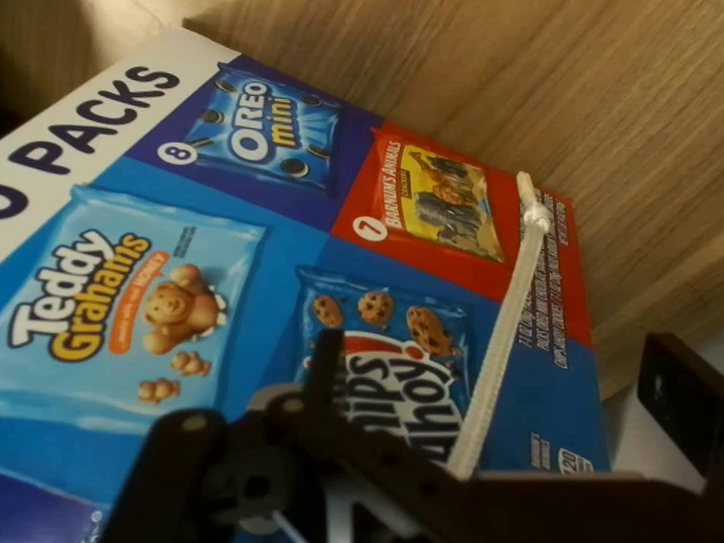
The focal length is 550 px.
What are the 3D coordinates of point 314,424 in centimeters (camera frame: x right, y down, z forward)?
(-0.9, 3.0, 10.8)

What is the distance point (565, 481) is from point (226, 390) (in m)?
0.095

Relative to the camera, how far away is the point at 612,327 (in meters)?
0.353

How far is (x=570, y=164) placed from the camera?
29.3 cm

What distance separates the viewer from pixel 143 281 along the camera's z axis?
170 millimetres

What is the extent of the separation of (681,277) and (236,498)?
29.9cm

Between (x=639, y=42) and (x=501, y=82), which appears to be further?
(x=501, y=82)

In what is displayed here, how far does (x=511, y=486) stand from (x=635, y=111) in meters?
0.237

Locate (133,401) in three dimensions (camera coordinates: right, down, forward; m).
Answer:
(-0.058, 0.033, 0.145)

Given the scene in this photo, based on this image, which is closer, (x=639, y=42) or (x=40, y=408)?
(x=40, y=408)

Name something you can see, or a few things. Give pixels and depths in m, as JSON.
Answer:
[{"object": "blue box", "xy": [283, 253], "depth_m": 0.197}, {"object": "worktop", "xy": [501, 76], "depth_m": 0.273}]

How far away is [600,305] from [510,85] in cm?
15.5

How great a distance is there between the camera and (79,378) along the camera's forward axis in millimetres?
145

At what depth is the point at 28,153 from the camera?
194 mm

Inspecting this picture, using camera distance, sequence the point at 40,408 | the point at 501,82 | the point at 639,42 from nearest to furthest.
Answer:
the point at 40,408 < the point at 639,42 < the point at 501,82

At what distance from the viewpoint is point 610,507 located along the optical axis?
0.284ft

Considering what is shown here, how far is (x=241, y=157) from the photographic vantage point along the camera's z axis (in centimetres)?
22.8

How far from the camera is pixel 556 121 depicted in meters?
0.280
